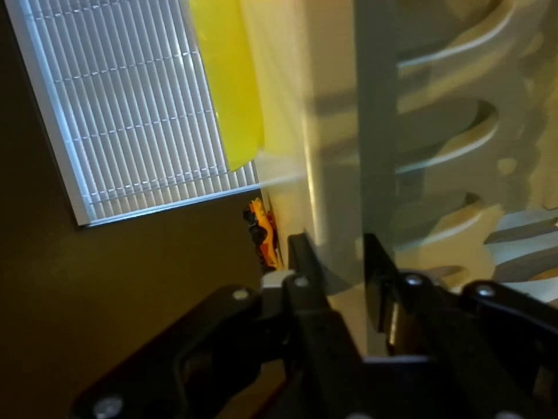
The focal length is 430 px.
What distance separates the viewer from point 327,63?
12.1cm

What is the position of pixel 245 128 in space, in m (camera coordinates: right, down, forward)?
(-0.020, -0.047, 0.246)

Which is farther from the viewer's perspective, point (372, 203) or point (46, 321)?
point (46, 321)

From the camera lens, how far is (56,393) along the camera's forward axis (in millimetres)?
2208

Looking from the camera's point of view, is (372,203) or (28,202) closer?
(372,203)

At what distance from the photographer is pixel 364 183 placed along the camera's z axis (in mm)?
152

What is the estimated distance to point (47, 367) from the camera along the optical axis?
2.179m

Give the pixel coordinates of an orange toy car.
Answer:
(264, 233)

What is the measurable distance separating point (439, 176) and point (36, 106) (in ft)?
7.241

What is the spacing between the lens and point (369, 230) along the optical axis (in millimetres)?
162

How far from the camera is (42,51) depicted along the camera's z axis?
6.291 feet

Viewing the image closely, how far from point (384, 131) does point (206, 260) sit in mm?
2123

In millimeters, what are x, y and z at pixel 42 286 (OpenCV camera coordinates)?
(-1204, 391, 2107)

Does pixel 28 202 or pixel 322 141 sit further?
pixel 28 202

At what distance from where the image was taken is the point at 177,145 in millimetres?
2103

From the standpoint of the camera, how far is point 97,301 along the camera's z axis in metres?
2.160

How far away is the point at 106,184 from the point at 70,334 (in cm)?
81.6

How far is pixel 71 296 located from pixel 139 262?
38.6cm
